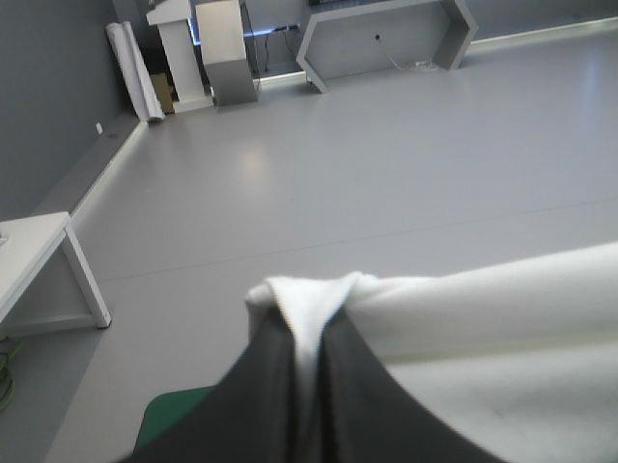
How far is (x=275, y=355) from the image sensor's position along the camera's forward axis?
3.48 inches

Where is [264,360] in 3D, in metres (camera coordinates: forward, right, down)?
(0.086, -0.007, 0.028)

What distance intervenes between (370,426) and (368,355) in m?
0.02

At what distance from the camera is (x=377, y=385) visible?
7.9cm

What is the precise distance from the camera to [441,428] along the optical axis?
0.07 m

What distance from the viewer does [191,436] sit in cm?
6.4

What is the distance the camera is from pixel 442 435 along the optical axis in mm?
65

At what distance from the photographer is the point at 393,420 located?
6.8 centimetres

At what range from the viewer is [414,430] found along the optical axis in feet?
0.21

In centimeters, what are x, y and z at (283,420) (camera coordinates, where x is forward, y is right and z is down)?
(7.2, -0.3, 3.2)

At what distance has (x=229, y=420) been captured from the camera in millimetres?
68

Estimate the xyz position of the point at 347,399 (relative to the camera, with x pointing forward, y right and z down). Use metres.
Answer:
(0.074, 0.006, 0.030)

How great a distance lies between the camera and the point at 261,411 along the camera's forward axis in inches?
2.79

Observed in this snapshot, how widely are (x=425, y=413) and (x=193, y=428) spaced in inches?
1.31
